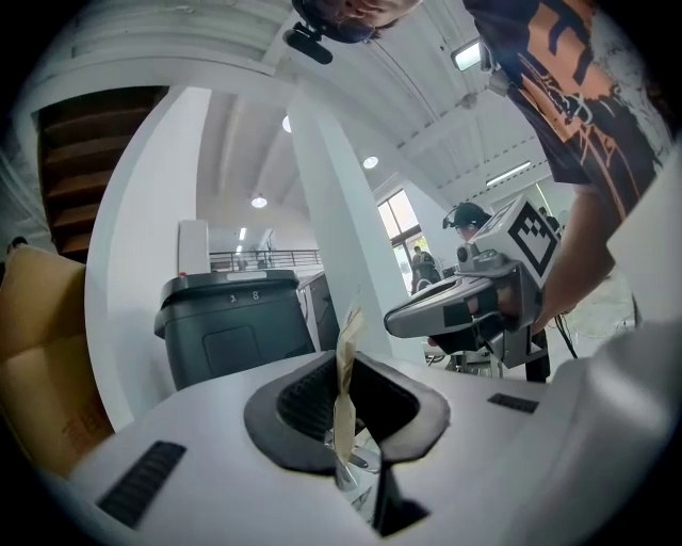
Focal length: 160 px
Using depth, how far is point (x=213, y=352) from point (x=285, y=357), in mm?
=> approximately 240 millimeters
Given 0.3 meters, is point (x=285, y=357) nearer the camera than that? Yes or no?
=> no
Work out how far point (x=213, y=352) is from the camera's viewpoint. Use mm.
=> approximately 368 millimeters
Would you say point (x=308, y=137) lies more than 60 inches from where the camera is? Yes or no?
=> no
